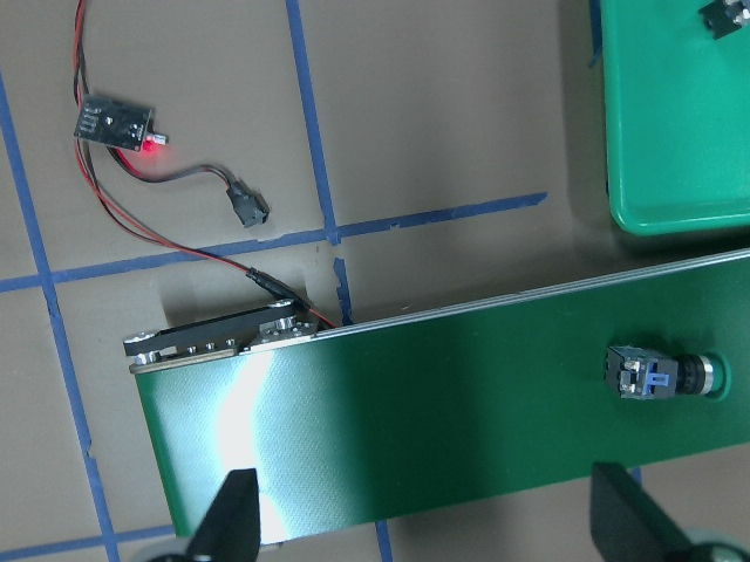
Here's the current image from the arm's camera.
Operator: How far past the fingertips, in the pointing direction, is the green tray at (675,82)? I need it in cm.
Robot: 32.1 centimeters along the approach axis.
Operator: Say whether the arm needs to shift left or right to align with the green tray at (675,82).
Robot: That's right.
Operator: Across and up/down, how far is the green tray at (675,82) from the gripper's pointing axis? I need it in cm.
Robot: You'd move 23.5 centimeters right and 19.2 centimeters up.
